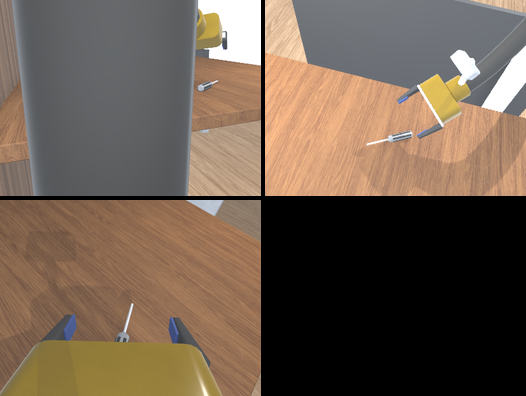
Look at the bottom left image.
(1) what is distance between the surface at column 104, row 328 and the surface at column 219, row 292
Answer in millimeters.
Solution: 252 mm.
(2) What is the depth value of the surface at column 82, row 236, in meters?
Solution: 0.415 m.
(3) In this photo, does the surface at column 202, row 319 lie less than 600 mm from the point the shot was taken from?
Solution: Yes.
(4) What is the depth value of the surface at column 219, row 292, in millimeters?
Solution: 381 mm.
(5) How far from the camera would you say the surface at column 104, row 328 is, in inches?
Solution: 11.4 in.
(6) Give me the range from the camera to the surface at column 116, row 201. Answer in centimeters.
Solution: 53.8 cm.
